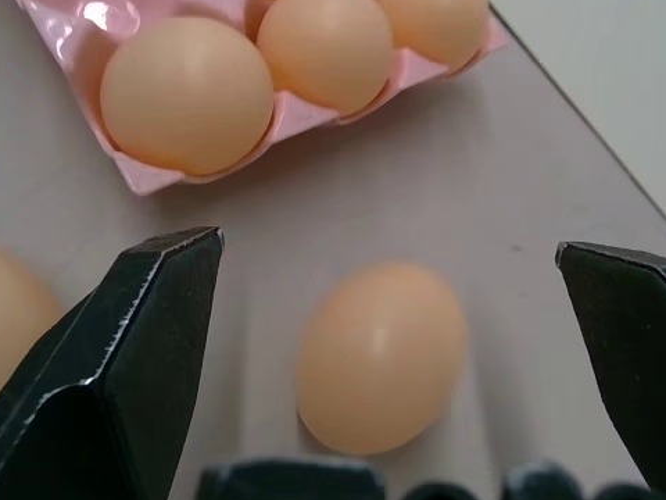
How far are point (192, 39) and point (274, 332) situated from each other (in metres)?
0.076

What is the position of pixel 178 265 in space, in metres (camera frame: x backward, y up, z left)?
(-0.078, -0.002, 0.022)

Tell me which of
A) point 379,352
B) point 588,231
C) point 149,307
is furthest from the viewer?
point 588,231

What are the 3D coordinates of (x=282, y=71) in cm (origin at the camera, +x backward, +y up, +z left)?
(-14.4, 4.8, 1.3)

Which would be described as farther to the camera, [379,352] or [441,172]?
[441,172]

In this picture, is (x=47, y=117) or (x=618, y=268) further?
(x=47, y=117)

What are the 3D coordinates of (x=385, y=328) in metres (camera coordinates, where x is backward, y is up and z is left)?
(-0.123, -0.017, -0.012)

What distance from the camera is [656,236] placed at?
0.204 metres

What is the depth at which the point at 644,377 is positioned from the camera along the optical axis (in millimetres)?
75

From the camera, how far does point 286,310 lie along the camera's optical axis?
0.149 metres

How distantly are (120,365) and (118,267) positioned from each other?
1.7cm

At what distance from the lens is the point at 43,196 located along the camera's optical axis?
14.7 cm

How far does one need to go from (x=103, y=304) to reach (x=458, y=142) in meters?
0.154

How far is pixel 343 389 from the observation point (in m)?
0.123

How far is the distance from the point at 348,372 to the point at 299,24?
9.1 cm

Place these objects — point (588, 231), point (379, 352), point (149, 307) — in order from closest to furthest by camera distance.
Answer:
point (149, 307), point (379, 352), point (588, 231)

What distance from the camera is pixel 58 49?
13.1cm

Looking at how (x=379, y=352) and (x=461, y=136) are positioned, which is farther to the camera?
(x=461, y=136)

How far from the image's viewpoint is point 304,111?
5.73 inches

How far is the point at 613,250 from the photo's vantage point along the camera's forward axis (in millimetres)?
87

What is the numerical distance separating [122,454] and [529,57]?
220 mm

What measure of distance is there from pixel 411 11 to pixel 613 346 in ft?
0.399

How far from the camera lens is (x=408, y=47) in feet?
0.544
